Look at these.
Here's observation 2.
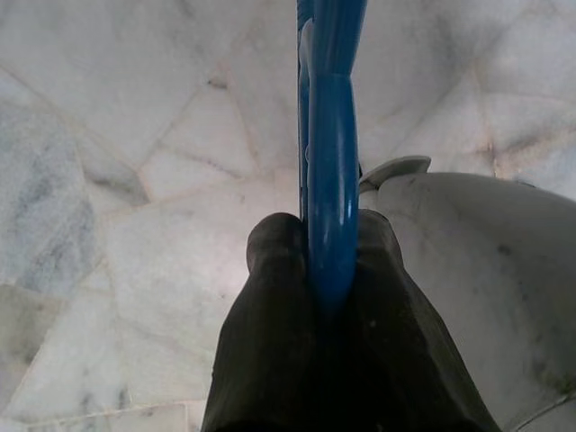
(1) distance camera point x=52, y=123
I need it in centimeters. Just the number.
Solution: 61.0
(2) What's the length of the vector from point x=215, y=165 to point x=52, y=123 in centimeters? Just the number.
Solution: 29.1
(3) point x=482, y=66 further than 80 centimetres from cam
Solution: Nope
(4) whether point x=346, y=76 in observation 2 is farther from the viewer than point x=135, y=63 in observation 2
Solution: Nope
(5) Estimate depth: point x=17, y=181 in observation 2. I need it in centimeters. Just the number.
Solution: 63.3
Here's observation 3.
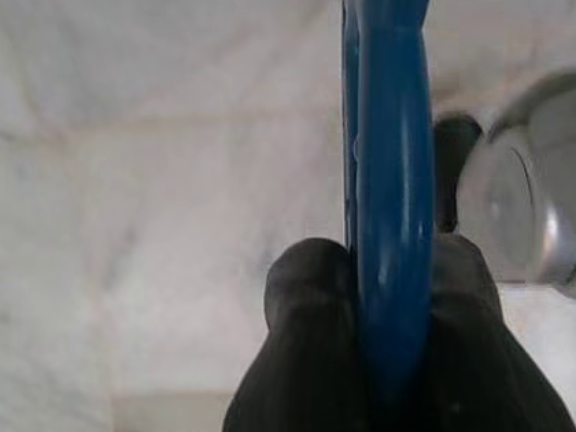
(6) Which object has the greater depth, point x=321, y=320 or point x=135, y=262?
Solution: point x=135, y=262
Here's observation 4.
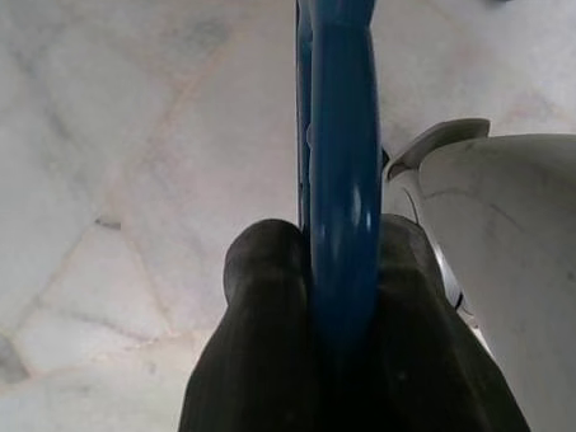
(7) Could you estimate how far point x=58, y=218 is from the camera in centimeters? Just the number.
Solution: 61.6
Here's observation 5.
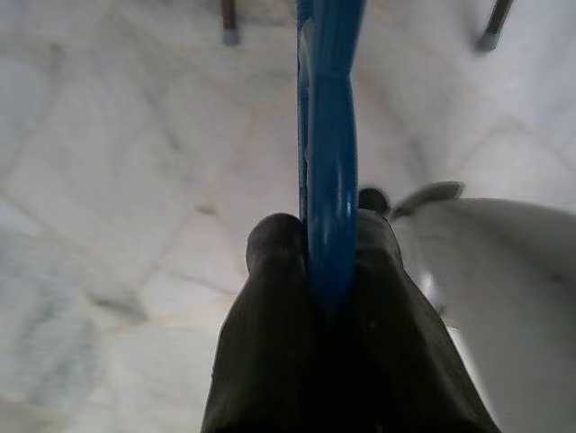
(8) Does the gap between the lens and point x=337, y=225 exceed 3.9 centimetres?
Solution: Yep
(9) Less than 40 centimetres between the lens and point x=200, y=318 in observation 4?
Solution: Nope
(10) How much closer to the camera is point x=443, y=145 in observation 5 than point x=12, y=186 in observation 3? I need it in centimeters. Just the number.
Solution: 8.7
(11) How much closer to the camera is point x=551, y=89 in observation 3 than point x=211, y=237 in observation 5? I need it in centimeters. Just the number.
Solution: 39.3
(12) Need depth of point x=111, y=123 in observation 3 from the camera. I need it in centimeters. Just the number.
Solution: 62.2
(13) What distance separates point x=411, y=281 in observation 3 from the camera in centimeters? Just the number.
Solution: 6.4
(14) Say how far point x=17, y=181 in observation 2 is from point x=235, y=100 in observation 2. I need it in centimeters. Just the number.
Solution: 41.7
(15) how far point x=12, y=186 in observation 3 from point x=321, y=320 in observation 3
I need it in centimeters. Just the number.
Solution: 67.3
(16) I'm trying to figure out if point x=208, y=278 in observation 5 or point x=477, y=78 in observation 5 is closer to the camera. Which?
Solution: point x=477, y=78 in observation 5
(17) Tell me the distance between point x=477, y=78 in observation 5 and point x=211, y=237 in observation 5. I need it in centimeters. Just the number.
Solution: 50.6
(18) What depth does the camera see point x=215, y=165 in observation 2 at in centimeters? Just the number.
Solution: 61.3
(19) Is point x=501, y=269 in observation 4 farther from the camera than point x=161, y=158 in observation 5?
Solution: Nope
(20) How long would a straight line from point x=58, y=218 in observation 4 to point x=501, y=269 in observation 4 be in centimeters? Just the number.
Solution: 56.9
